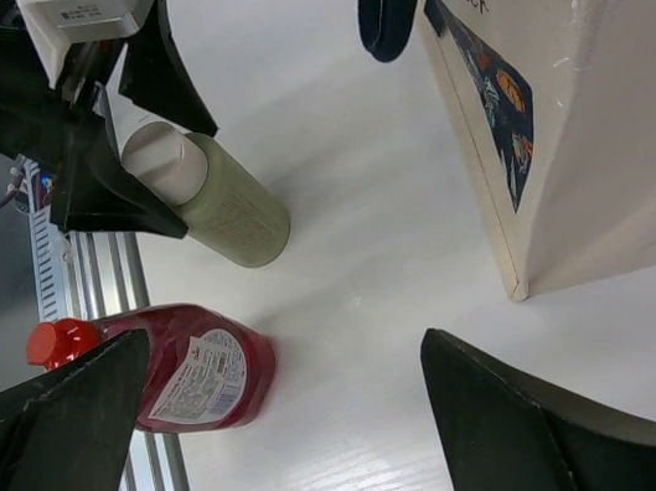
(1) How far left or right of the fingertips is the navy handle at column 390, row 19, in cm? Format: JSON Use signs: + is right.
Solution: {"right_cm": 4.7}
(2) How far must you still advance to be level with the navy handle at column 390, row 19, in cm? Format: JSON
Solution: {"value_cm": 14.3}
